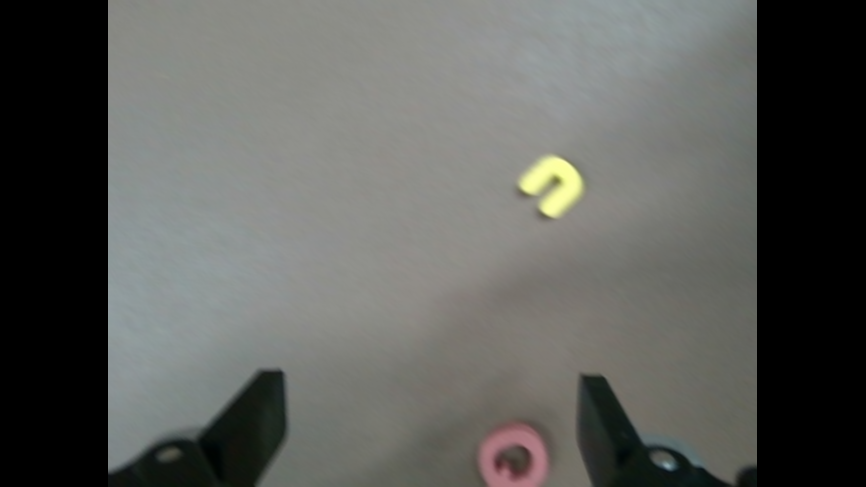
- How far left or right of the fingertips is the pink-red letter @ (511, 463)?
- right by 3.3 cm
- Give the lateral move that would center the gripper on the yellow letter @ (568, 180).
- right by 5.9 cm
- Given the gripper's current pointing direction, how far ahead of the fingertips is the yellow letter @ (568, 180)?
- 7.4 cm
